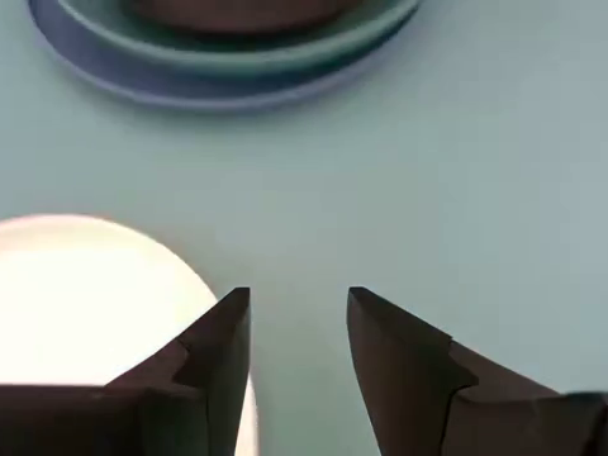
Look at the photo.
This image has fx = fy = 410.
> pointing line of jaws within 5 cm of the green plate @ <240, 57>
no
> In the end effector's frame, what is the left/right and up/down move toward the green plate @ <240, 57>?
left 2.1 cm, up 6.8 cm
